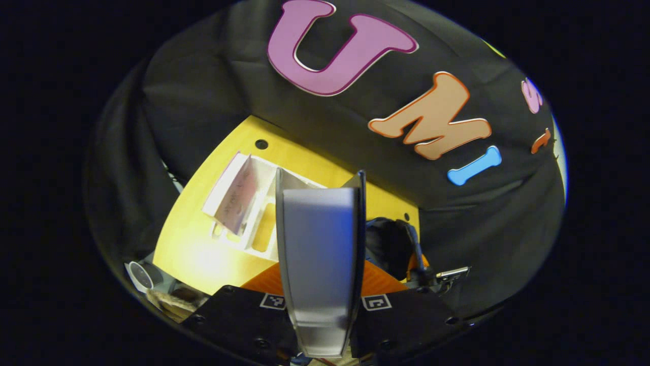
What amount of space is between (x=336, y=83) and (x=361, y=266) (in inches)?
14.98

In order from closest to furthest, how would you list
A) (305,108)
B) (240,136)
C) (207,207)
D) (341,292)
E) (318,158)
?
1. (341,292)
2. (207,207)
3. (305,108)
4. (240,136)
5. (318,158)

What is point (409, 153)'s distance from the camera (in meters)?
0.483

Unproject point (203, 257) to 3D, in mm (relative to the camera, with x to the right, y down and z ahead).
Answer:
(-337, 223, 313)

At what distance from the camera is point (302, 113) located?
1.473 ft

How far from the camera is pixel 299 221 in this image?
2.65 inches

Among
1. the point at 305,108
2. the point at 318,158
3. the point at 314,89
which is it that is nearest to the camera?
the point at 314,89

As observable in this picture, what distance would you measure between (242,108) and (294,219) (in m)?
0.639

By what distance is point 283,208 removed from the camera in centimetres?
6.9

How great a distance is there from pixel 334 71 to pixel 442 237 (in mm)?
1188

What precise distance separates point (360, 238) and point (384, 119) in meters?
0.411

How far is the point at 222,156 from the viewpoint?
0.468 m

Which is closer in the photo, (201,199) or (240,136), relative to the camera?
(201,199)

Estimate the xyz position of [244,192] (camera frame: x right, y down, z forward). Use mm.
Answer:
(-191, 16, 348)

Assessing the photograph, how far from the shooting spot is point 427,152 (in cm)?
45.2

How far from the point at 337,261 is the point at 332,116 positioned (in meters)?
0.451

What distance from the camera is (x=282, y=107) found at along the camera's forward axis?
44.6 cm

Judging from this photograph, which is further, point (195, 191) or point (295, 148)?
point (295, 148)

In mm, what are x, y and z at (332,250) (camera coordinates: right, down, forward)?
(3, 32, 67)

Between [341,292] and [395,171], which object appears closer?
[341,292]

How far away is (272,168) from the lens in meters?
0.361

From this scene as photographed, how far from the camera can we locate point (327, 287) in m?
0.065

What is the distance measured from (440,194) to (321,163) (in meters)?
0.610
